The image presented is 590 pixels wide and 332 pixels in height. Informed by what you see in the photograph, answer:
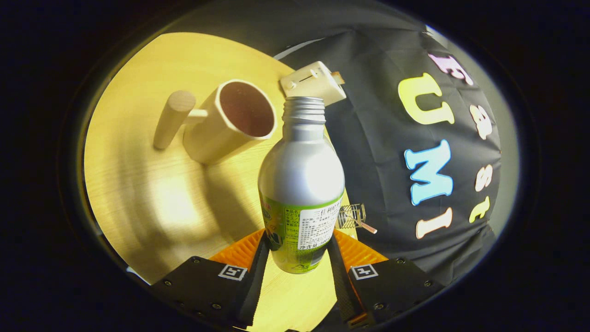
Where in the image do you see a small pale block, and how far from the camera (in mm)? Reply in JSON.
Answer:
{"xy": [313, 82], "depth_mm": 372}

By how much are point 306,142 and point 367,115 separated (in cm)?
71.3

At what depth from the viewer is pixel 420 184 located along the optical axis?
0.579 metres

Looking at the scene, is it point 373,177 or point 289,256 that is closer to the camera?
point 289,256

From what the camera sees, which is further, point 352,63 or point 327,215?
point 352,63

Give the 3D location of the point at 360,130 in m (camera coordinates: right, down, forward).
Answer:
(0.305, -0.237, 0.677)

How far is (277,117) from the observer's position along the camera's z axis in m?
0.389

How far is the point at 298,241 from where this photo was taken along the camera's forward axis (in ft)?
0.329

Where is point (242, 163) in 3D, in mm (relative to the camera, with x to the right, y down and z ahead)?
(-105, -17, 264)

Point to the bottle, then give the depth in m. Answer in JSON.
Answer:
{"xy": [300, 184], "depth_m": 0.081}

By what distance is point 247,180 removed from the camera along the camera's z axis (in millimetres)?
262

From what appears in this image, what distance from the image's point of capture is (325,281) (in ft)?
1.062

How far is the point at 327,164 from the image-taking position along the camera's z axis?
8.7cm

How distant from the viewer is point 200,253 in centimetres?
15.3

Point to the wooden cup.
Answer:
(233, 121)

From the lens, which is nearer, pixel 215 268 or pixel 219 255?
pixel 215 268

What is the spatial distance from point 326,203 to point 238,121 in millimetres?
214

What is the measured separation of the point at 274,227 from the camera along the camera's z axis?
0.102 meters

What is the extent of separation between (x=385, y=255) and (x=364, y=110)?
1.005 meters

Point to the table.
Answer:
(152,207)

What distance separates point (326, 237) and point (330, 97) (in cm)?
49.5
